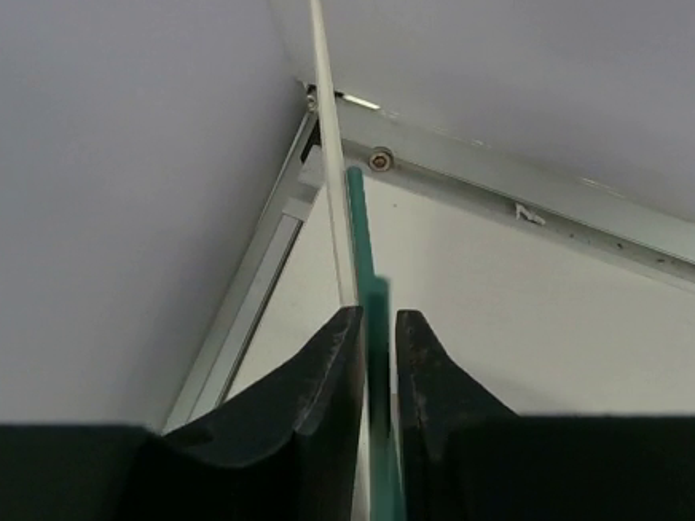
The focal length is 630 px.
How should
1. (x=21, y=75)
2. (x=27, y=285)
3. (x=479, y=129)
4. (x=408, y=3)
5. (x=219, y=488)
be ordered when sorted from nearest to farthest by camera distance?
1. (x=219, y=488)
2. (x=21, y=75)
3. (x=27, y=285)
4. (x=408, y=3)
5. (x=479, y=129)

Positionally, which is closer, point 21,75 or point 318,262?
point 21,75

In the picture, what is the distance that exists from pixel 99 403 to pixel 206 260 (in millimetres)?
76

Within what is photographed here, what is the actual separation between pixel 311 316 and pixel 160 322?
2.59 inches

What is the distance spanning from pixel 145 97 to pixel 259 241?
0.106 metres

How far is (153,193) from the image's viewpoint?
24.3 cm

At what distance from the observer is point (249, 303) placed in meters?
0.297

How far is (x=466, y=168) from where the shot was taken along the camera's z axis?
29.7 cm

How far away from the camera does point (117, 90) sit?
20.2cm

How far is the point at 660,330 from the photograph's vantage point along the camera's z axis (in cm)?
26.3

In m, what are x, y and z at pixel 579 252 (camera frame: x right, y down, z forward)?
(0.106, -0.004, 0.277)

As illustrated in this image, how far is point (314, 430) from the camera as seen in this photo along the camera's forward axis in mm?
81

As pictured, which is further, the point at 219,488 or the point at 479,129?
the point at 479,129

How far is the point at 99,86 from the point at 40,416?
11.8 centimetres

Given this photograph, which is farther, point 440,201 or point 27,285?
point 440,201

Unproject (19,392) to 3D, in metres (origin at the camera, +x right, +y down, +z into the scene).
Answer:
(-0.106, 0.043, 0.212)

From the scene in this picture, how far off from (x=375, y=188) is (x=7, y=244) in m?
0.157

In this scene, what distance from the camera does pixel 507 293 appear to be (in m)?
0.275

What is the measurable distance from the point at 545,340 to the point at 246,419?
0.693ft

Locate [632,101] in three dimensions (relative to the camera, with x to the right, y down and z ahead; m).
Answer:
(0.105, -0.059, 0.220)

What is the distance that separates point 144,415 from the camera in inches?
11.27

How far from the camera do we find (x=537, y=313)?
0.890 ft

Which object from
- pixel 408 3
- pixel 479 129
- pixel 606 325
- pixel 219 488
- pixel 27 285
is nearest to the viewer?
pixel 219 488
